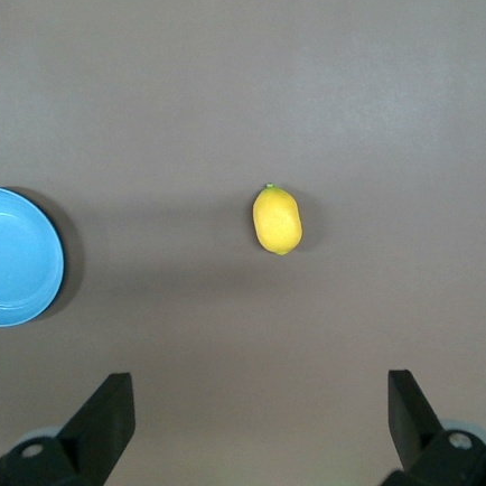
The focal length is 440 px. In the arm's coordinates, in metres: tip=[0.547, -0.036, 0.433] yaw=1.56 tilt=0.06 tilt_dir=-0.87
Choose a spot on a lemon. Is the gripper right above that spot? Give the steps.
Lemon: pixel (277, 217)
Going straight down, the gripper lands at: (291, 220)
Error right in the image ≈ -0.018 m
Error up in the image ≈ 0.003 m
Image right, in the arm's axes = (cos(yaw), sin(yaw)) = (cos(1.56), sin(1.56)) = (0.011, 1.000)
Image up, in the arm's axes = (-sin(yaw), cos(yaw)) = (-1.000, 0.011)
Move = error right × image right + error up × image up = -0.018 × (0.011, 1.000) + 0.003 × (-1.000, 0.011) = (-0.003, -0.018) m
Goal = tip + move = (0.547, -0.036) + (-0.003, -0.018) = (0.544, -0.054) m
Distance to move = √((-0.003)² + (-0.018)²) = 0.018 m
Lined up (within 0.02 m)? 0.018 < 0.02, so yes
